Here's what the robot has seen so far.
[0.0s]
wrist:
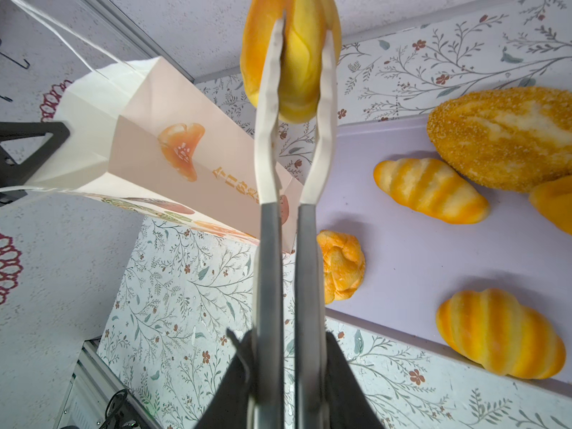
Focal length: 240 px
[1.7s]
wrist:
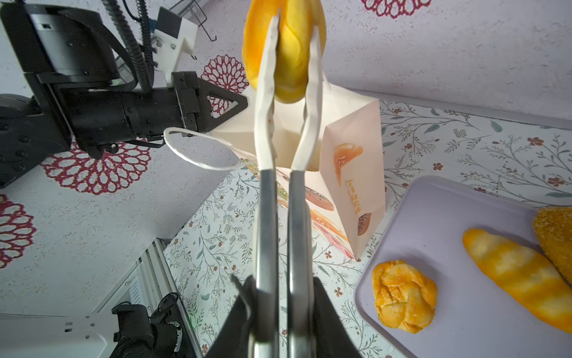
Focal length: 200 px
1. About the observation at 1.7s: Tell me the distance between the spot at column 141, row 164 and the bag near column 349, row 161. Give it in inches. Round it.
23
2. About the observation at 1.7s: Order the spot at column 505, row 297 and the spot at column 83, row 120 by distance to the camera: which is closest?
spot at column 83, row 120
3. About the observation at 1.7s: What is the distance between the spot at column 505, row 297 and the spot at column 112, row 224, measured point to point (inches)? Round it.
33
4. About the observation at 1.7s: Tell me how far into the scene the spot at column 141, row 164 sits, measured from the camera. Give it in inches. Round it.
22
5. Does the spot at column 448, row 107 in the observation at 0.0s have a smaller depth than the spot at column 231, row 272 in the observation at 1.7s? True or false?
True.
